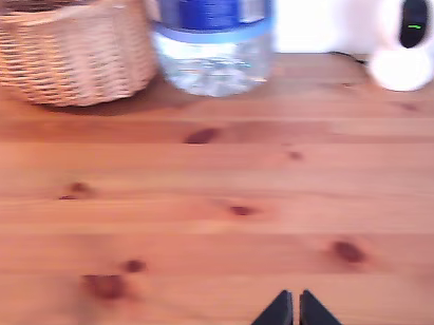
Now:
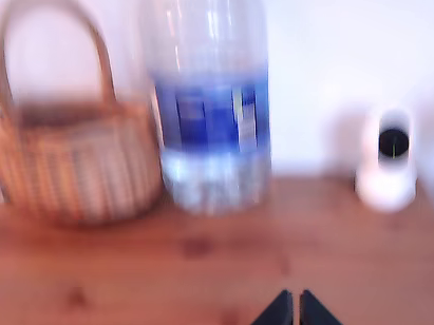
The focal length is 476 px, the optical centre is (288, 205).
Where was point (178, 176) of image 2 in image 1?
[176, 56]
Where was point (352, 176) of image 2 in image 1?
[366, 56]
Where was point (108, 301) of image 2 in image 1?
[111, 190]
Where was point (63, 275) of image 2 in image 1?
[60, 163]
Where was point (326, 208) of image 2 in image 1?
[337, 90]
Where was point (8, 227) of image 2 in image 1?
out of view
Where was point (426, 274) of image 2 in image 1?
out of view
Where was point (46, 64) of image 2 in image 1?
out of view
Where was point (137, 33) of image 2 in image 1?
out of view
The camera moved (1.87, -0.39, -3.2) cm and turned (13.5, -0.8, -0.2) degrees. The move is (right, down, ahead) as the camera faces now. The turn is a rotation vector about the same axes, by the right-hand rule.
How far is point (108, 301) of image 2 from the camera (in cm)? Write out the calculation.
Match in image 1: (111, 190)
Lens distortion: small
Without the rotation = (111, 190) rotated by (-13.5, 0.8, 0.2) degrees = (115, 303)
Shift in x = 115 − 108 = 7 px, too small to triangulate
Depth by eye ≈ 50.0 cm
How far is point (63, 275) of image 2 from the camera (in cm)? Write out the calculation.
Match in image 1: (60, 163)
Lens distortion: small
Without the rotation = (60, 163) rotated by (-13.5, 0.8, 0.2) degrees = (67, 275)
Shift in x = 67 − 63 = 4 px, too small to triangulate
Depth by eye ≈ 54.0 cm
